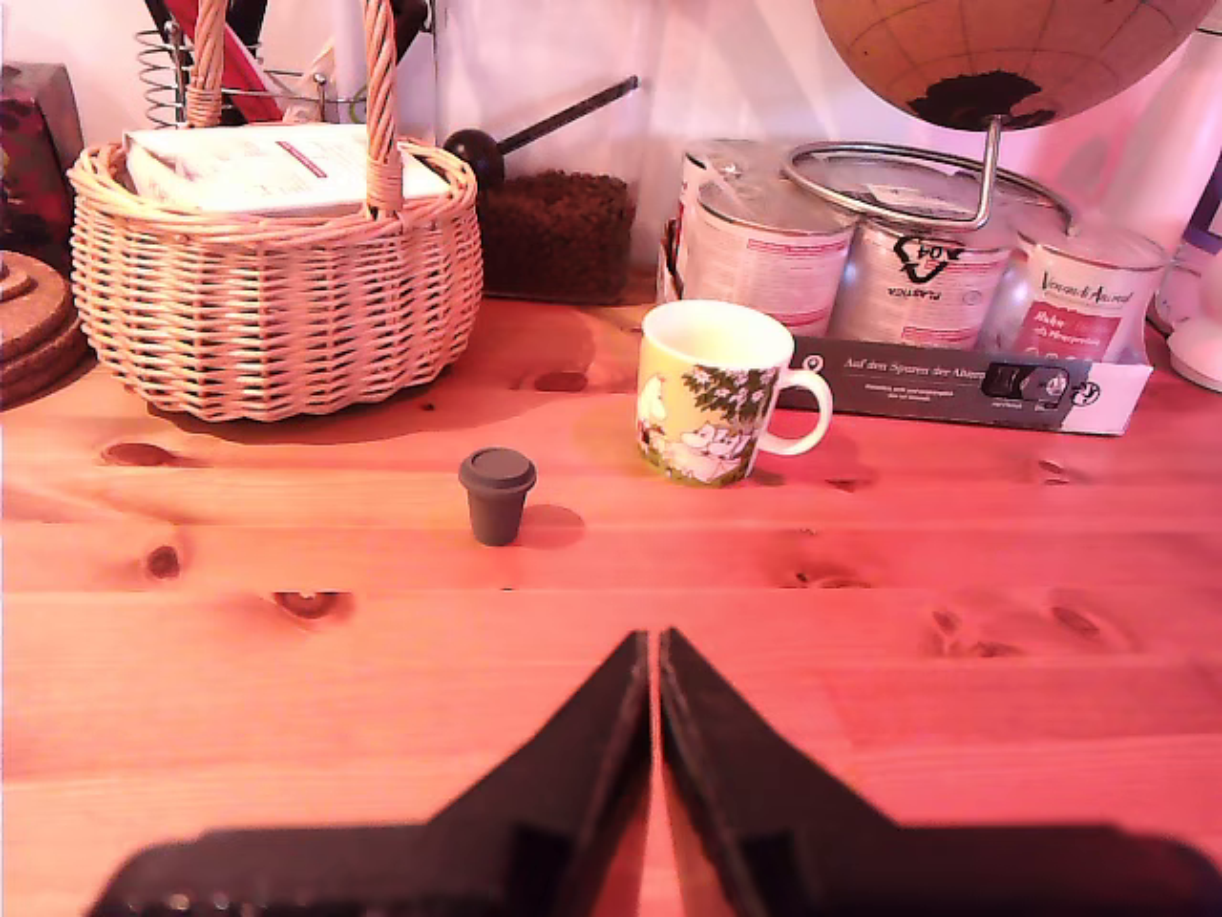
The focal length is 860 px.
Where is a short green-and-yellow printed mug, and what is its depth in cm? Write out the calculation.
Position in the image: (711, 392)
Edges: (638, 392), (829, 392)
Apparent span = 829 − 638 = 191 px
Real span ≈ 10.1 cm
Depth = focal length × real span ÷ apparent span = 860 × 10.1 ÷ 191 = 45.5 cm
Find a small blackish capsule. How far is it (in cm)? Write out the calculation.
Position in the image: (499, 493)
Edges: (498, 447), (498, 545)
Apparent span = 545 − 447 = 98 px
Real span ≈ 4.7 cm
Depth = focal length × real span ÷ apparent span = 860 × 4.7 ÷ 98 = 41.2 cm
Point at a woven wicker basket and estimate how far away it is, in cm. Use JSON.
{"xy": [277, 287], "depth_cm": 41.7}
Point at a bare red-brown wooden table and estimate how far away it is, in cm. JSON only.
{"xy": [993, 575], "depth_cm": 44.3}
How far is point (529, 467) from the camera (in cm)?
40.3
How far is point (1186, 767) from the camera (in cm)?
35.2
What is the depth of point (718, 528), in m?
0.450
